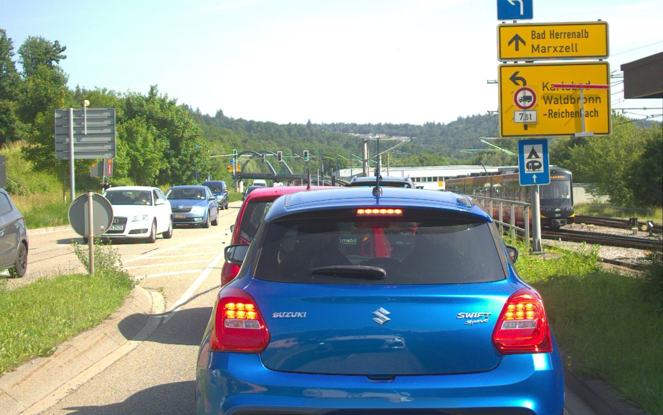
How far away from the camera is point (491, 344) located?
5259mm

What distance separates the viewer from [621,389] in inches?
313

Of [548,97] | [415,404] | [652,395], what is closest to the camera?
[415,404]

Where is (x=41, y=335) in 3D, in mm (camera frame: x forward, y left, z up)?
(10213, 2486, -1129)

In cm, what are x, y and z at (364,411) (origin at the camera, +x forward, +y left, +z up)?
(519, -15, -91)

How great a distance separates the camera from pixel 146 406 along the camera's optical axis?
26.8 ft

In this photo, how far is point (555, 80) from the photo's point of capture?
19137mm

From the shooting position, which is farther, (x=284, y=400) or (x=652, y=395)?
(x=652, y=395)

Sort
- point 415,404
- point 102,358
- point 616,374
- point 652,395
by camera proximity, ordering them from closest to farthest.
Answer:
point 415,404, point 652,395, point 616,374, point 102,358

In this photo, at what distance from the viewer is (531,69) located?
1918 cm

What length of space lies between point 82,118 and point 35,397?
53.3 m

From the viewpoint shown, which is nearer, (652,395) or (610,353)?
(652,395)

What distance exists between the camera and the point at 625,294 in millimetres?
13231

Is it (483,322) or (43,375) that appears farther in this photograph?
(43,375)

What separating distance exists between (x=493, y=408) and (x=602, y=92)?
14616 mm

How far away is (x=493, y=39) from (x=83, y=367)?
1137cm

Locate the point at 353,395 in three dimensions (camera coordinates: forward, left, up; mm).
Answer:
(5212, -107, -839)

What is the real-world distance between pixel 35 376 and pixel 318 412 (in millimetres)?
4018

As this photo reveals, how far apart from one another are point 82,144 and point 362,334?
185ft

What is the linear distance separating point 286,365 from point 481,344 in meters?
0.87

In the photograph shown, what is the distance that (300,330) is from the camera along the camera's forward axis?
5.29 metres

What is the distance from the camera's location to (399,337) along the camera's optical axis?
17.1 feet

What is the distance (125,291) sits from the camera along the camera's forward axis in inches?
552
